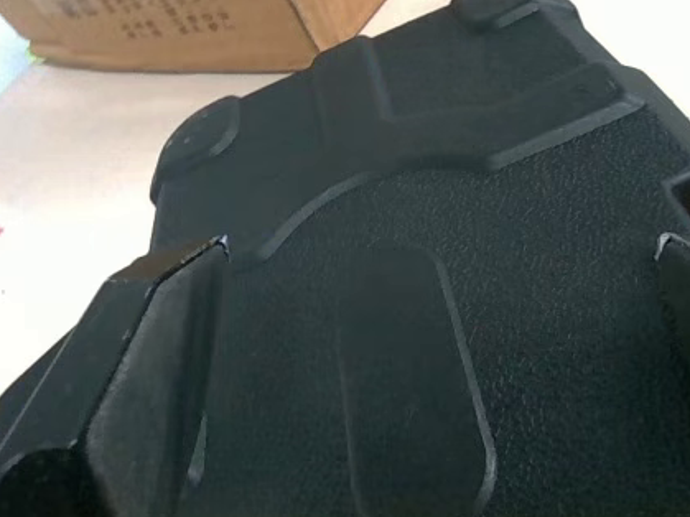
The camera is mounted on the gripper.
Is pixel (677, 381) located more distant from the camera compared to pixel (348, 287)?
no
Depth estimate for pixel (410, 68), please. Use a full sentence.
Pixel (410, 68) is at a depth of 15.6 centimeters.
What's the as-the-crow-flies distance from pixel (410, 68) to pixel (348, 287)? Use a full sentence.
The real-world distance between pixel (410, 68) and pixel (348, 287) is approximately 6.7 centimeters.
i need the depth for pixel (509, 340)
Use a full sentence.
The z-distance from the camera to pixel (509, 340) is 9.8 centimeters.
